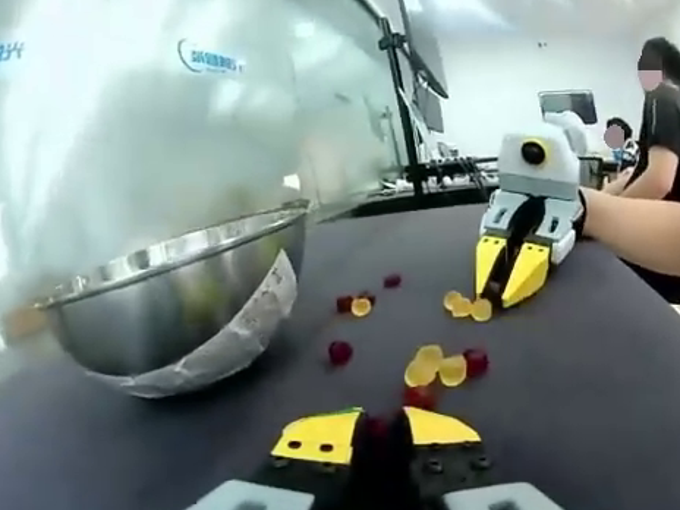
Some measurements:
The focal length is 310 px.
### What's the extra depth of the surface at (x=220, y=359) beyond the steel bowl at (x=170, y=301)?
2.9 cm

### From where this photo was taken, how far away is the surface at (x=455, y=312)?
20.2 cm

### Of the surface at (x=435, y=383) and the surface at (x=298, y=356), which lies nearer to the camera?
the surface at (x=435, y=383)

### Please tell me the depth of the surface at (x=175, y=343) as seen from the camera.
12.2 cm

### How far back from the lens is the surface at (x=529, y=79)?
266.9 cm

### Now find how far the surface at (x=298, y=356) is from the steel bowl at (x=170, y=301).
10.4 cm

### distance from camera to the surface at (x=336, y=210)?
141.5 cm

